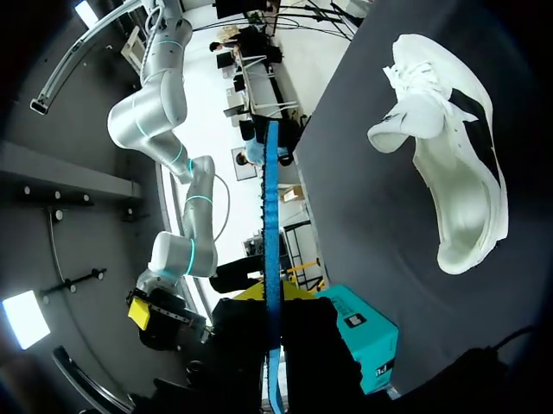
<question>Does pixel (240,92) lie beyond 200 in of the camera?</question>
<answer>No</answer>
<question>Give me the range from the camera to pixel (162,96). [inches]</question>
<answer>9.9 in</answer>
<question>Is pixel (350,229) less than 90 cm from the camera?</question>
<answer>Yes</answer>
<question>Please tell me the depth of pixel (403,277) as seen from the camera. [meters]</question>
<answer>0.314 m</answer>
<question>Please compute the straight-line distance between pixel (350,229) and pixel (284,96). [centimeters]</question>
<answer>351.6 cm</answer>
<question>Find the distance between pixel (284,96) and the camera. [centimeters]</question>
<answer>313.8 cm</answer>
